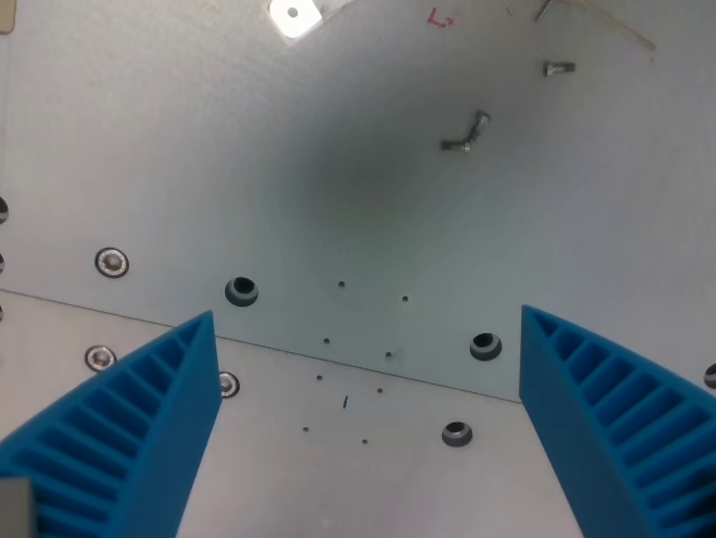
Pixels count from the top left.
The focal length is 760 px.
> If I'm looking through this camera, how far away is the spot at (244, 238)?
Close to 32.3cm.
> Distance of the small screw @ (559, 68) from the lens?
The depth is 29.5cm.
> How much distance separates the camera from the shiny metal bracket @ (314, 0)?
It's about 28.2cm away.
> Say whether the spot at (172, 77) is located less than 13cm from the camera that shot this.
no
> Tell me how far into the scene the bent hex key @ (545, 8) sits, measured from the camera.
The bent hex key @ (545, 8) sits about 28.5cm away.
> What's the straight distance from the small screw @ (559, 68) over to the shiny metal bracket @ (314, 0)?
About 9.7cm apart.
